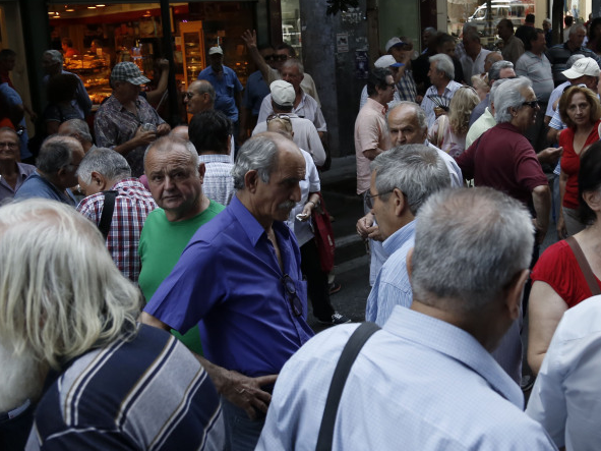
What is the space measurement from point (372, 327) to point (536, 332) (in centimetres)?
125

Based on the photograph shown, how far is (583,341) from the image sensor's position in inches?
81.1

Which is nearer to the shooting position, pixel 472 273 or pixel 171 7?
pixel 472 273

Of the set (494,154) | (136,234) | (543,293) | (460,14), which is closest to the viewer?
(543,293)

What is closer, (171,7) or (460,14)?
(171,7)

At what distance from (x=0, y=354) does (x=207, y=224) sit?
129 centimetres

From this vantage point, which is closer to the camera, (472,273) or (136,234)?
(472,273)

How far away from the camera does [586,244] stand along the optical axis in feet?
10.1

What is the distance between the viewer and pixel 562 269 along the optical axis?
2.99m

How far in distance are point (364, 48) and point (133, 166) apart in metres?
7.76

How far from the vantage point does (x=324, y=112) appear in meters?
13.9

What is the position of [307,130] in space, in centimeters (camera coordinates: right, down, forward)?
(7, -86, 753)

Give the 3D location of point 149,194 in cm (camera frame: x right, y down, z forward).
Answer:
(-81, -17, 462)

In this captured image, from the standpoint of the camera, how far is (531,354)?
285 centimetres

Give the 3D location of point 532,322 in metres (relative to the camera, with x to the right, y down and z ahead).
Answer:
(0.85, 0.35, 2.96)

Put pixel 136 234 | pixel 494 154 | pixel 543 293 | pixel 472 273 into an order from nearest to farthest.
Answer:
pixel 472 273 → pixel 543 293 → pixel 136 234 → pixel 494 154

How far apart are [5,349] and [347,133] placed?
12640mm

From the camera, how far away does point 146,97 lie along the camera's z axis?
10333 millimetres

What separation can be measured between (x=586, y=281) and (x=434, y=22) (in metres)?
14.1

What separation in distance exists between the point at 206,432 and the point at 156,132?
542 cm

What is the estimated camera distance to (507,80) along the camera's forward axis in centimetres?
576

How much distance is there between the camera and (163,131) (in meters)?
7.49

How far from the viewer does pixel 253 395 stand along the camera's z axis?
121 inches
